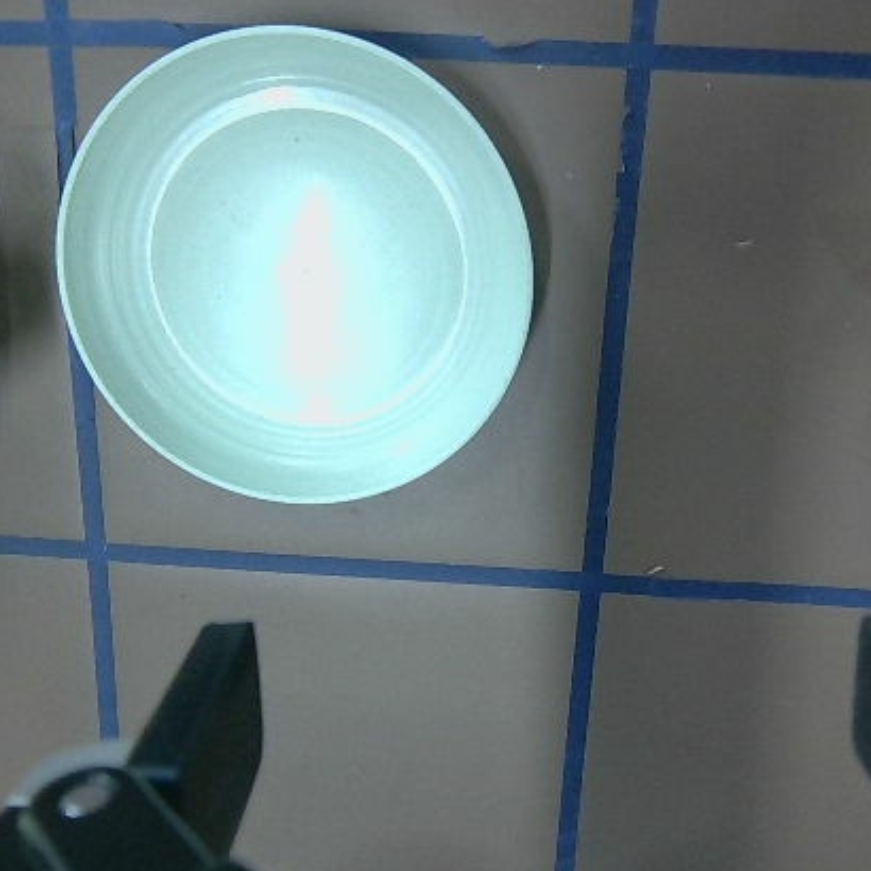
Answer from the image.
**Question:** Which way, left or right, should the robot turn its wrist to bring the plate at pixel (294, 264) to the middle of the picture?
**Answer:** left

**Question:** Suppose two copies of the plate at pixel (294, 264) slid sideways at the same speed in opposite directions. Which way, left or right, is the one that exits the photo last going?
**Answer:** right

